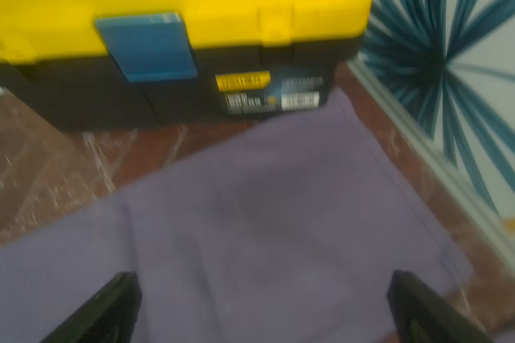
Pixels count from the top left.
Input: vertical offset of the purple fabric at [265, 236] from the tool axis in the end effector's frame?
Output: 11.7cm down
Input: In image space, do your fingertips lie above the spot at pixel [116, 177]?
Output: No
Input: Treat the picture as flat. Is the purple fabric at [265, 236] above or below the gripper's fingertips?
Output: Above
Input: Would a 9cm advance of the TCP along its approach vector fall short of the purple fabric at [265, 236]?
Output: Yes
